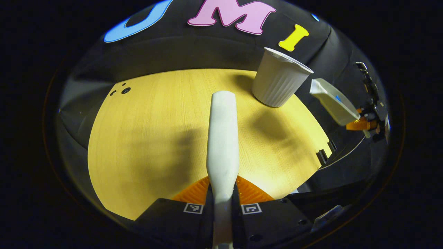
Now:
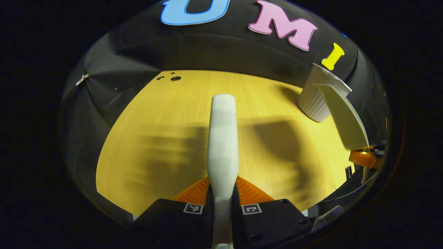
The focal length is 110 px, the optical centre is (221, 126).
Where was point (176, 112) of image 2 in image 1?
[128, 131]
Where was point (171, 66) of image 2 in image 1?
[121, 77]
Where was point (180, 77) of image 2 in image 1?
[130, 88]
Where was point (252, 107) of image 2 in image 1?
[198, 107]
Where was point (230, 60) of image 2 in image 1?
[174, 58]
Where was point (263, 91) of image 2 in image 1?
[212, 84]
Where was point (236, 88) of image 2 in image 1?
[182, 88]
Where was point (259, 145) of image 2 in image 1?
hidden
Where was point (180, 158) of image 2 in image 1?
[142, 175]
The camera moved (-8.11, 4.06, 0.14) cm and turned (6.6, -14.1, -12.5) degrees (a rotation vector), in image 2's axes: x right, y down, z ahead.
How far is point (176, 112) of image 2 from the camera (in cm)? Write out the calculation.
Same point in image 1: (128, 131)
Lens distortion: too large to triangulate
Depth by eye ≈ 31.3 cm
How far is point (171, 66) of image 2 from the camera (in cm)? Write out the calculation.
Same point in image 1: (121, 77)
Lens distortion: too large to triangulate
Depth by eye ≈ 50.0 cm
